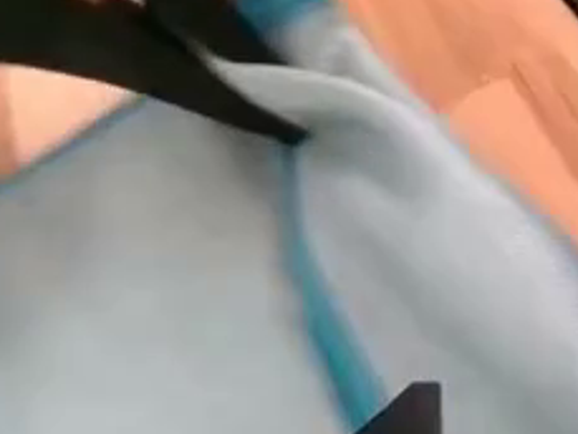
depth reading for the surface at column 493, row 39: 7.6 inches
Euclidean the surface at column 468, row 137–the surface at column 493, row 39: 1.1 inches
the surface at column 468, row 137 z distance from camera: 7.1 inches
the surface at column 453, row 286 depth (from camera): 6.2 inches
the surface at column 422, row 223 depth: 6.6 inches
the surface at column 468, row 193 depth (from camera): 6.5 inches
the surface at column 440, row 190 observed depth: 6.6 inches
